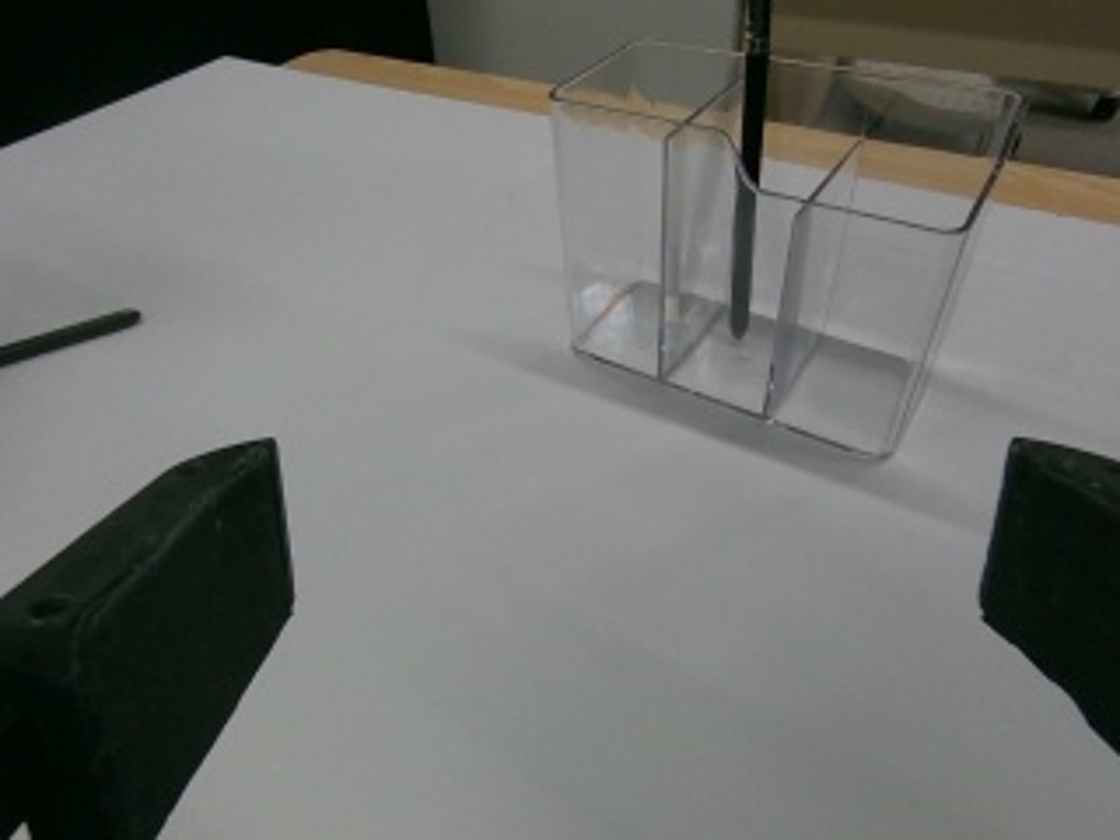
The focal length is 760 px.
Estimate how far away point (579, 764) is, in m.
0.18
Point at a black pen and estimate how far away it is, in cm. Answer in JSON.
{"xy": [750, 71], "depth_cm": 24.5}
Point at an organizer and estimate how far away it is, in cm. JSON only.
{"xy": [890, 145], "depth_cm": 24.1}
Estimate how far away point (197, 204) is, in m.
0.42
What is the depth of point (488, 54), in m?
1.65
